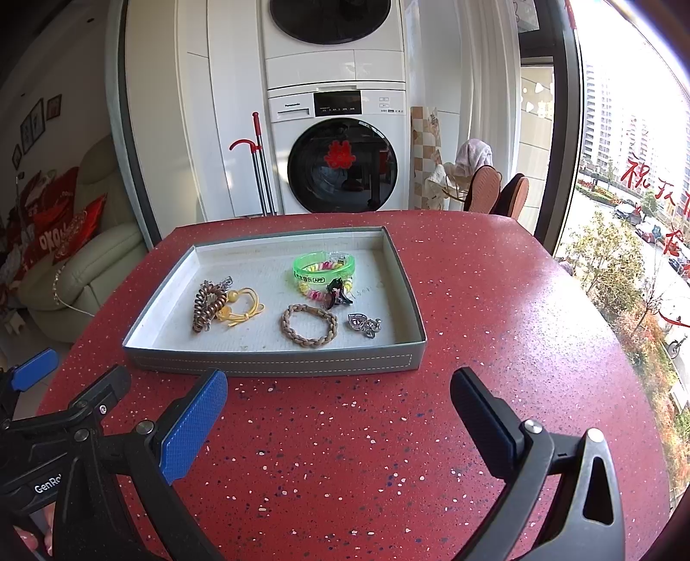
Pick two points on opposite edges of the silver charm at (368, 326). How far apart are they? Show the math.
True span ≈ 3.2 cm
Endpoints: (348, 321), (380, 330)
Span in pixels = √((380 − 348)² + (330 − 321)²) = 33 px
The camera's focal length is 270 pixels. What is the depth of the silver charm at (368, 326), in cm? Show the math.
Depth = focal length × true span / span in pixels = 270 × 3.2 / 33 = 26.2 cm
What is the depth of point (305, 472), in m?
0.152
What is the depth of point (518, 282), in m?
0.297
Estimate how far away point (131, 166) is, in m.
0.753
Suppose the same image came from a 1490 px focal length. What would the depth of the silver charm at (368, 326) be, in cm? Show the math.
Depth = focal length × true span / span in pixels = 1490 × 3.2 / 33 = 144.5 cm
